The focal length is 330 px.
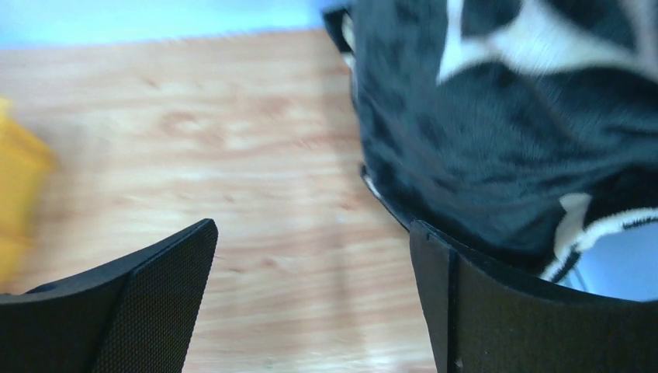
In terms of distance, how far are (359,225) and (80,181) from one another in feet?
0.997

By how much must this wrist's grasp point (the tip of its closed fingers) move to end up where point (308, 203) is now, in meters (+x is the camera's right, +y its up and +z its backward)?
(-0.012, 0.000, -0.204)

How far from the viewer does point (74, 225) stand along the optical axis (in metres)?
0.334

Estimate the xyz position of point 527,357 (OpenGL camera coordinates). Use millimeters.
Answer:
(39, -34, -64)

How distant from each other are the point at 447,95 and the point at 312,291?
0.687 ft

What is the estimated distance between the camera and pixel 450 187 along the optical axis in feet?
0.810

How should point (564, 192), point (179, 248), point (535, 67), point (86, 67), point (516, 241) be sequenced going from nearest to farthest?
point (179, 248) < point (535, 67) < point (564, 192) < point (516, 241) < point (86, 67)

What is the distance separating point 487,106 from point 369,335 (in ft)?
0.712

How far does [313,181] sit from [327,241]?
6.9cm

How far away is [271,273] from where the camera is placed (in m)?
0.318

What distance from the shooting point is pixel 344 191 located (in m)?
0.361

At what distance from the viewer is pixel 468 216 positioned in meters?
0.266

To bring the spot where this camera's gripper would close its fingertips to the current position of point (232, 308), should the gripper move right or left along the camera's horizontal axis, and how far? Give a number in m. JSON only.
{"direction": "left", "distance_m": 0.079}

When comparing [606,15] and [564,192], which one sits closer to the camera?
[606,15]

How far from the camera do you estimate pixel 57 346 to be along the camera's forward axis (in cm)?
6.3

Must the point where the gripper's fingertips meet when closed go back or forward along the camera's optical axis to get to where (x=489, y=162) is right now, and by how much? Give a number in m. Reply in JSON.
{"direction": "forward", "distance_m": 0.055}

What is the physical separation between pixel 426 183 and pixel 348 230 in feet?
0.350

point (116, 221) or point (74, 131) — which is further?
point (74, 131)

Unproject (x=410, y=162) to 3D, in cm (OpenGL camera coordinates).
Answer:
(6.5, 1.7, -25.7)

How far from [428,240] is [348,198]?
0.234 m

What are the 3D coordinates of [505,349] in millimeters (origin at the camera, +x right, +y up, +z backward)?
(39, -35, -71)

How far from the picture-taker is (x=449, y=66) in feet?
0.578

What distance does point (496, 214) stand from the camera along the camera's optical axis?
0.824 ft

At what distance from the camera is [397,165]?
0.274 metres

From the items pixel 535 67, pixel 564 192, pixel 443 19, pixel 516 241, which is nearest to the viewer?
pixel 535 67

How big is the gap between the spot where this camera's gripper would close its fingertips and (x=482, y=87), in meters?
0.112

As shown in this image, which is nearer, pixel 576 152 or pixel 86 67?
pixel 576 152
